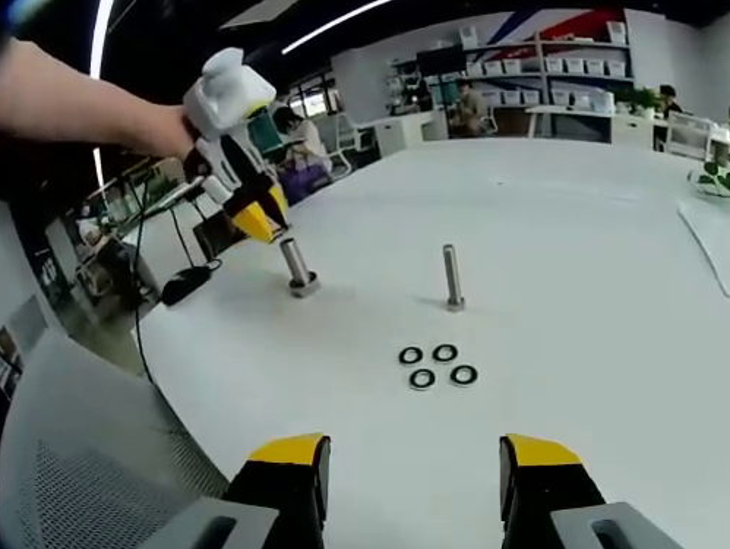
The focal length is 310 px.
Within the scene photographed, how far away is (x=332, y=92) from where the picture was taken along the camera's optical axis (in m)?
5.075

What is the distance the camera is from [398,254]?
0.389 m

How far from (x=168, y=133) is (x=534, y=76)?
5182mm

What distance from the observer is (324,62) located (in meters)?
4.704

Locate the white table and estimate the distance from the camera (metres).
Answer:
[615, 393], 0.145 metres

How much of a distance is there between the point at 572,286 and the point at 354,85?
19.259 feet

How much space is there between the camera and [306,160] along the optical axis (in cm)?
240.5

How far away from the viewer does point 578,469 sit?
0.063m

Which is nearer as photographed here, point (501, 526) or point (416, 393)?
point (501, 526)

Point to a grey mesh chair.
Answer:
[89,510]

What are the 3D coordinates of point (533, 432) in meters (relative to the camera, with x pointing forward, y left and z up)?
(0.149, -0.100, -0.095)

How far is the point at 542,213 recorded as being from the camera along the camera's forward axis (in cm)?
38.9

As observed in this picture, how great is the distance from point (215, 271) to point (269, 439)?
1.412 ft

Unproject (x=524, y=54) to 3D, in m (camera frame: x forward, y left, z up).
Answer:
(3.418, -2.284, 3.509)

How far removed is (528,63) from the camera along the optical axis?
3.462 m

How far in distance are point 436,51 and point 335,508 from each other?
4304 mm

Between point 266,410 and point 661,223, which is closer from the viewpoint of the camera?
point 266,410

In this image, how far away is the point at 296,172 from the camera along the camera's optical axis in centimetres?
233.5

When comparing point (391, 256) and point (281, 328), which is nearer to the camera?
point (281, 328)
